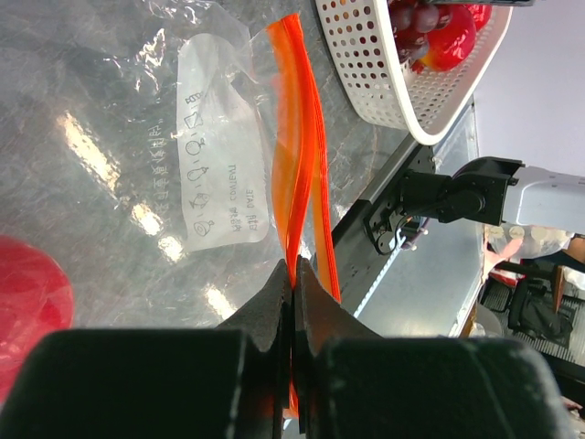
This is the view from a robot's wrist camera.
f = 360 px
checking depth order, the red fruit at (27, 302) or the white label at (224, 174) nearer the camera?
Answer: In the depth comparison of the red fruit at (27, 302) and the white label at (224, 174), the closer one is the red fruit.
I'd like the distance from the camera to the surface at (165, 45). A rough figure will do.
Answer: The estimated depth of the surface at (165, 45) from the camera is 25 cm.
What is the distance between the camera and the surface at (345, 245)? A rough figure will do.
Answer: The distance between the lens and the surface at (345, 245) is 45 cm.
Compare the depth of the surface at (406, 16) and the surface at (121, 16). Which is farther?
Answer: Checking the surface at (406, 16) against the surface at (121, 16), the farther from the camera turns out to be the surface at (406, 16).
What's the distance between the red fruit at (27, 302) and the surface at (406, 16)? A rough figure will do.
Answer: The actual distance between the red fruit at (27, 302) and the surface at (406, 16) is close to 37 cm.
